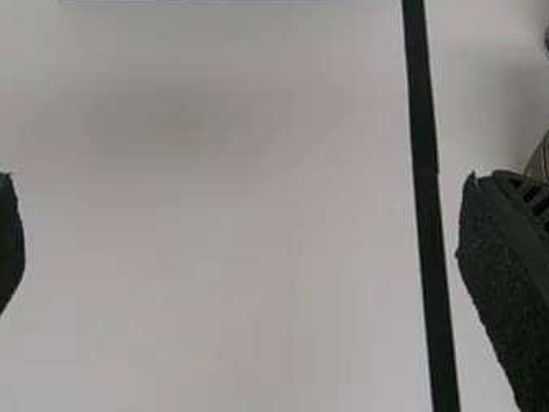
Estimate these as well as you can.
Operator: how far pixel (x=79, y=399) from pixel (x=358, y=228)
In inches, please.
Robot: 8.4
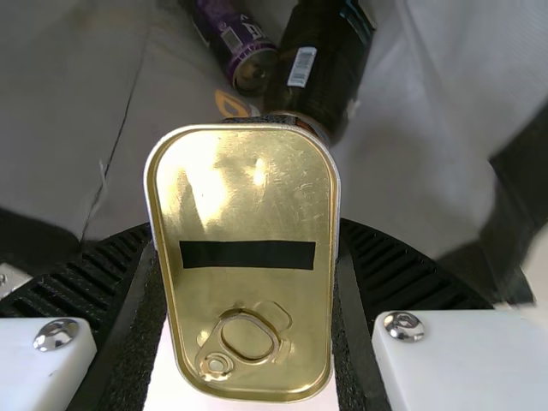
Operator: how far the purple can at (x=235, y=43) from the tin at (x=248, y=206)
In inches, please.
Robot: 9.9
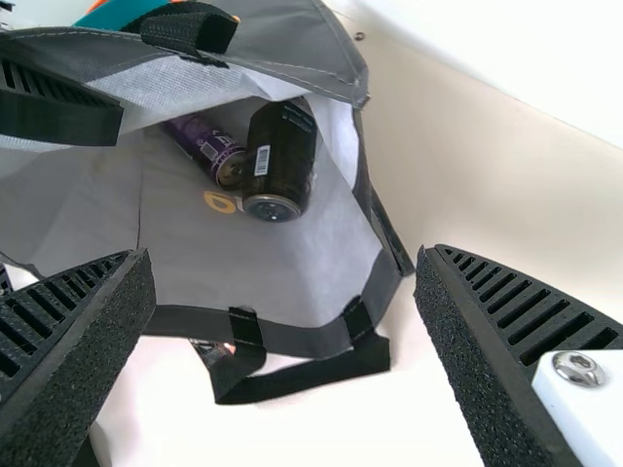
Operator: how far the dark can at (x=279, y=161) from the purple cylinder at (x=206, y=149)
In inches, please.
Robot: 4.1
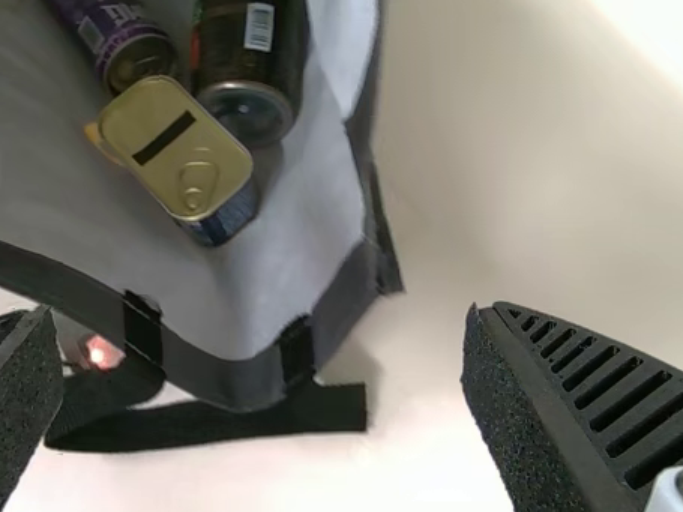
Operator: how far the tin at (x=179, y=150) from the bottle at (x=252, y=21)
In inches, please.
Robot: 3.5
